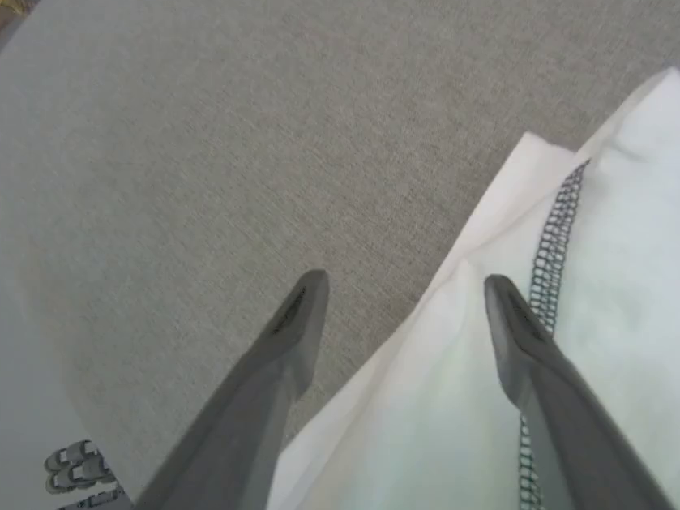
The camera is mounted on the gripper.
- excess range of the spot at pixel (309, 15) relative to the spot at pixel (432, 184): 5.5 cm.
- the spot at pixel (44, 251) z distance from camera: 24.4 cm.
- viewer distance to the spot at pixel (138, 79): 25.2 cm.
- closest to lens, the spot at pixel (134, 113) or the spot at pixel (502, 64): The spot at pixel (502, 64).
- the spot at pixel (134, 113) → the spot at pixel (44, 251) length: 9.5 cm.
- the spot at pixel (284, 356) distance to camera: 8.1 cm.
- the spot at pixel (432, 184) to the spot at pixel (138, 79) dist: 20.3 cm.
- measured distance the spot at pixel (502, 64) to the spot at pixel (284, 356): 14.2 cm.
